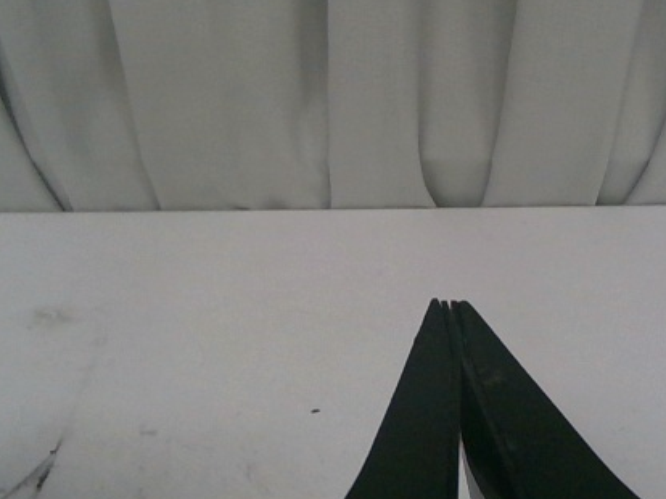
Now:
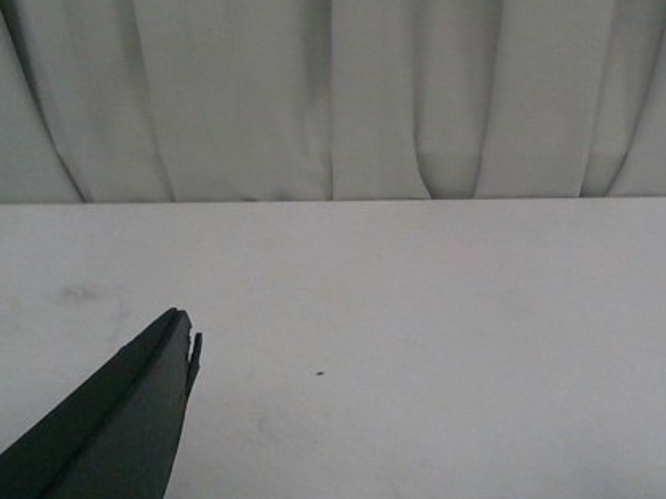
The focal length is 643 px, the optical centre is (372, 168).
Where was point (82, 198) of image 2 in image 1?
[61, 207]
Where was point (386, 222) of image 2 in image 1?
[388, 234]
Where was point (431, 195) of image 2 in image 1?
[437, 204]
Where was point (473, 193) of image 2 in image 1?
[482, 202]
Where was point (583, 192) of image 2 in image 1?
[599, 200]
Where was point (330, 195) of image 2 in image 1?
[328, 203]
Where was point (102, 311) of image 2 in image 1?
[77, 336]
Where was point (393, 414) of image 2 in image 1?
hidden
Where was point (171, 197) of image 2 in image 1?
[156, 205]
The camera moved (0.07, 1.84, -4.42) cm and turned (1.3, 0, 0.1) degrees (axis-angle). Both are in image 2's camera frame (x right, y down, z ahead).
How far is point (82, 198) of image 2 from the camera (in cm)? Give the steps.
In image 1: (61, 207)
Lens distortion: small
Corrected for the turn = (61, 207) rotated by (-1.3, 0, -0.1) degrees = (61, 222)
Disparity in y = 222 - 198 = 24 px
Pixels from centre = 222 - 168 = 54 px
Depth = (focal length * move down - pixels from centre * move ahead) / disparity = (643 * 1.84 - 54 * (-4.42)) / 24 = (1183.12 - (-238.68)) / 24 = 1421.8 / 24 = 59.2 cm
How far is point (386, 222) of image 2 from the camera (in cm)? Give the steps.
In image 1: (388, 234)
Lens distortion: small
Corrected for the turn = (388, 234) rotated by (-1.3, 0, -0.1) degrees = (388, 249)
Disparity in y = 249 - 222 = 27 px
Pixels from centre = 249 - 168 = 81 px
Depth = (focal length * move down - pixels from centre * move ahead) / disparity = (643 * 1.84 - 81 * (-4.42)) / 27 = (1183.12 - (-358.02)) / 27 = 1541.14 / 27 = 57.1 cm
